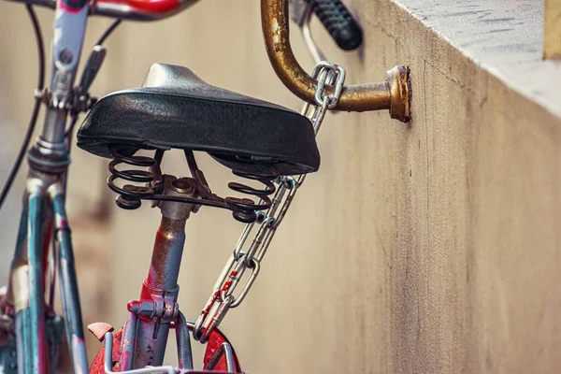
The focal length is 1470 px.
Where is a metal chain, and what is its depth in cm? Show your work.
Location: (266, 218)
Endpoints: (204, 341), (341, 66)
Size in the image = √((341 - 204)² + (341 - 66)²) = 307 px
True size ≈ 31.4 cm
Distance from the camera = focal length · true size / size in the image = 1470 · 31.4 / 307 = 150.4 cm
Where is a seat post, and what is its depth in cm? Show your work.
Location: (160, 280)
Endpoints: (141, 366), (182, 179)
Size in the image = √((182 - 141)² + (366 - 179)²) = 191 px
True size ≈ 18.9 cm
Distance from the camera = focal length · true size / size in the image = 1470 · 18.9 / 191 = 145.5 cm
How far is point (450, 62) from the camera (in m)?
1.361
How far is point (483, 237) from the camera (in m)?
1.285
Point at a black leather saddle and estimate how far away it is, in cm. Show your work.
Location: (201, 123)
Endpoints: (93, 108), (315, 142)
Size in the image = √((315 - 93)² + (142 - 108)²) = 225 px
True size ≈ 19.5 cm
Distance from the camera = focal length · true size / size in the image = 1470 · 19.5 / 225 = 127.4 cm
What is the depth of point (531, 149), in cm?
114.8
